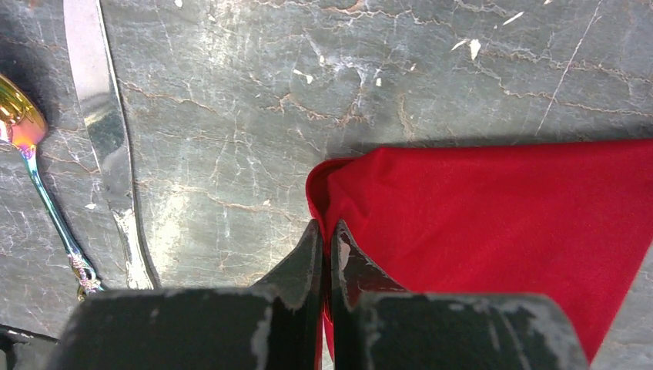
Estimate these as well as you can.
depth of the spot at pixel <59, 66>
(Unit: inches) 5.9 inches
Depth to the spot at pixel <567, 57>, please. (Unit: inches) 5.6 inches
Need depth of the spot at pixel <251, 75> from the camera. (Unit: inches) 5.9 inches
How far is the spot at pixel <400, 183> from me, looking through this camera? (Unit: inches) 6.6 inches
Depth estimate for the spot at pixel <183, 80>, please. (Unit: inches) 6.0 inches
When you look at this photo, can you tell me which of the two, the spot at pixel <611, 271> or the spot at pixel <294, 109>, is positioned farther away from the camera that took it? the spot at pixel <611, 271>
